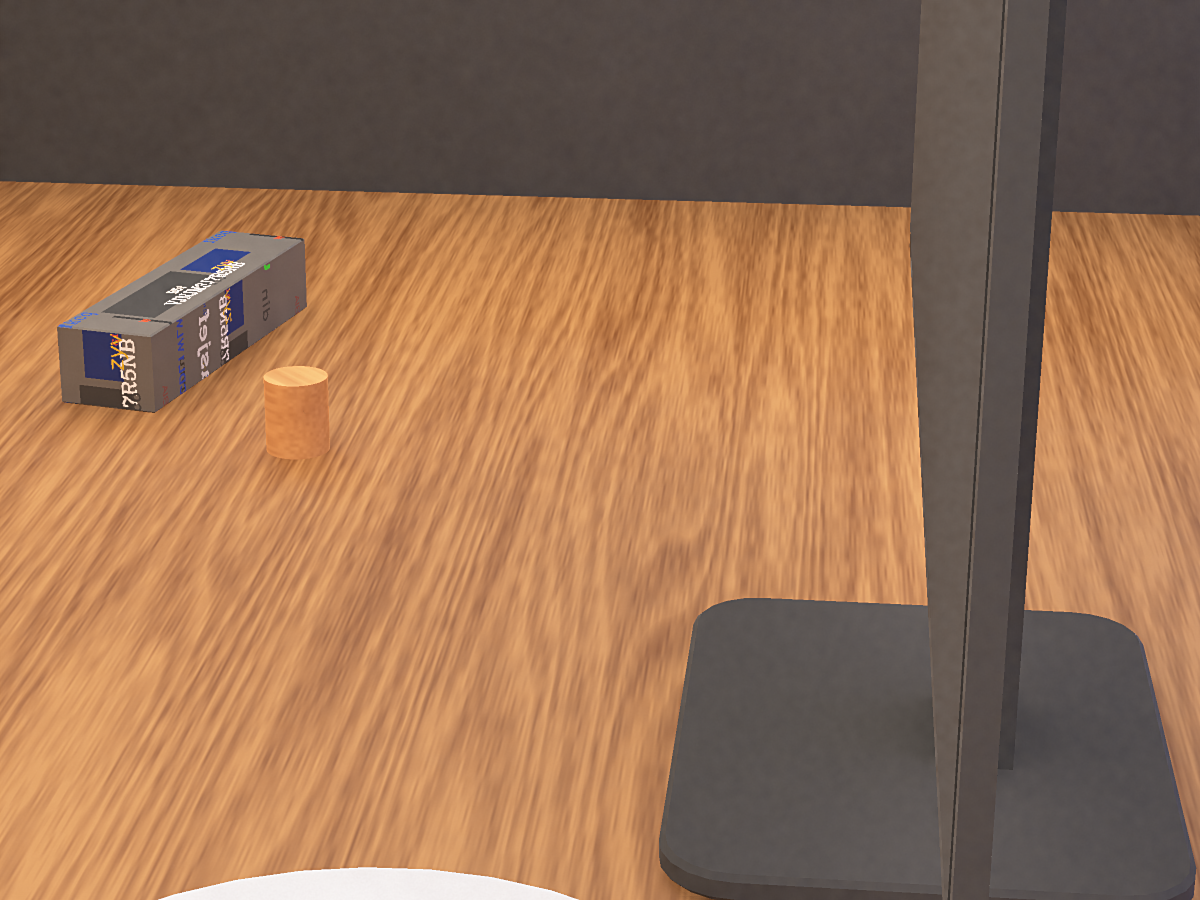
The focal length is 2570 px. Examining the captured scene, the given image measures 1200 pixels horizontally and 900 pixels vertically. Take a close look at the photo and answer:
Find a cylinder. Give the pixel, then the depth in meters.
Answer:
(296,412), 1.163 meters

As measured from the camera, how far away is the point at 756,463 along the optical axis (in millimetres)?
1170

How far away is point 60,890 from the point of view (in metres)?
0.807

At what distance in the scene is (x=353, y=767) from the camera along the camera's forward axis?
887 mm

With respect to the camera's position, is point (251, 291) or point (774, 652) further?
point (251, 291)

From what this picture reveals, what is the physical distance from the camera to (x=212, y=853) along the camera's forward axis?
0.830 m

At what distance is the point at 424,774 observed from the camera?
2.894ft

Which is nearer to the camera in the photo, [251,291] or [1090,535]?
[1090,535]

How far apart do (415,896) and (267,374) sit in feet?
1.486

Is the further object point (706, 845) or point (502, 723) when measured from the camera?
point (502, 723)

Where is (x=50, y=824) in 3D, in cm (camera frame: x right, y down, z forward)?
(-18.1, 12.4, 84.7)

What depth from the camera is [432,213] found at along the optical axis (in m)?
1.575

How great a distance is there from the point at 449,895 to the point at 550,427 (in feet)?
1.550

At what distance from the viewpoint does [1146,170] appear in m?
1.576

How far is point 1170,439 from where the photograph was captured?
1.204 meters

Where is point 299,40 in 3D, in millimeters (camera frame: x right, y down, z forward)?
(-187, -254, 1593)

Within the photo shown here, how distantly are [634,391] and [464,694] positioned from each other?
34.9 centimetres

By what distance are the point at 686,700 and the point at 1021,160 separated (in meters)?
0.434
